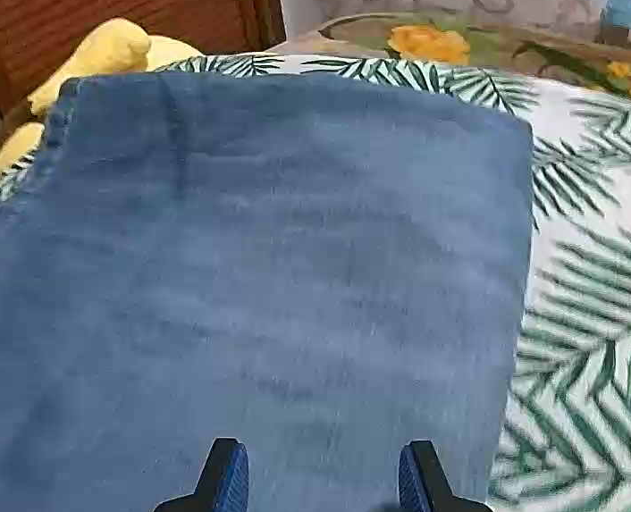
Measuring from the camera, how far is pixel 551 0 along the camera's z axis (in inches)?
66.48

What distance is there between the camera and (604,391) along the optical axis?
17.2 cm

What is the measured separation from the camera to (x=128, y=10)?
0.959m

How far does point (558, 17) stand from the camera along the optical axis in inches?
67.43

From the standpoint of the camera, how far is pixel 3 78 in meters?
0.771

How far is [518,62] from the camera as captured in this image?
1226mm
